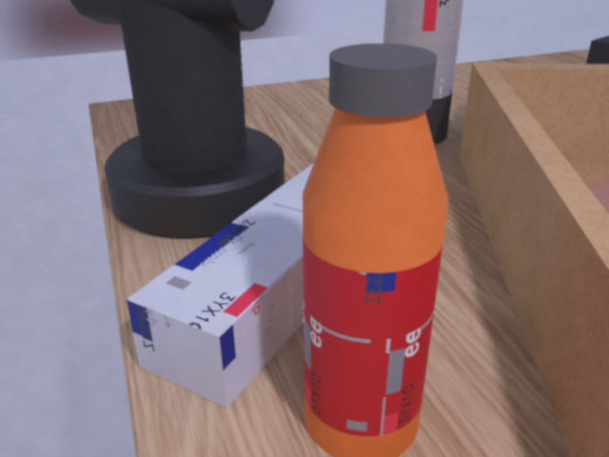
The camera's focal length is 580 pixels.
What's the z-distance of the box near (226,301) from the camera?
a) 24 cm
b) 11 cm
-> a
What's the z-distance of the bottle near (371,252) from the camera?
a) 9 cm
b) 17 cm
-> b
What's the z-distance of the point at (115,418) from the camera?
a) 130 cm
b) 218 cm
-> a
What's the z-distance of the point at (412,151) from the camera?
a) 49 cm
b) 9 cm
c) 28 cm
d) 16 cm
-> d
